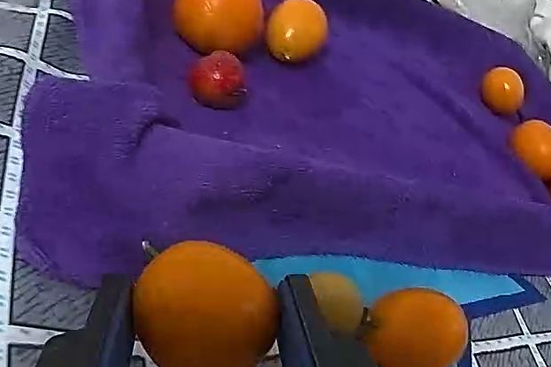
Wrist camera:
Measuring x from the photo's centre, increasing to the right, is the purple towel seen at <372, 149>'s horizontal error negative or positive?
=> Positive.
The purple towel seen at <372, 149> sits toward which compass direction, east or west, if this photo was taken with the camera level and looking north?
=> East.
